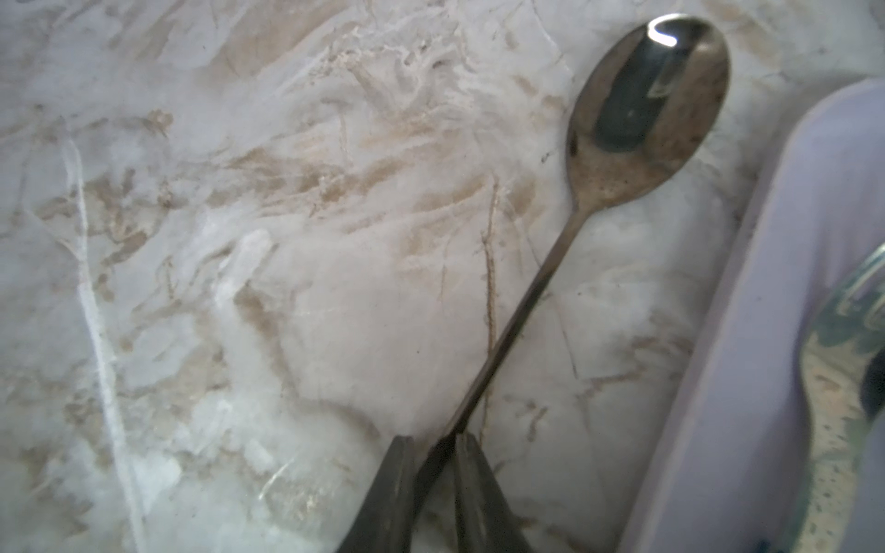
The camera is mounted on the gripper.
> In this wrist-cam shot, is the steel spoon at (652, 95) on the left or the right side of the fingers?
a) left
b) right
b
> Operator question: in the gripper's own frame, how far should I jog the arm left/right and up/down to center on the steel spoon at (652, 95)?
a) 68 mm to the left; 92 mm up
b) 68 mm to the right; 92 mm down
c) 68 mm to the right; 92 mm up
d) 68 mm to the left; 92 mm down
c
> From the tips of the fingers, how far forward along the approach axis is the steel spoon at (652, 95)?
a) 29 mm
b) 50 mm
b
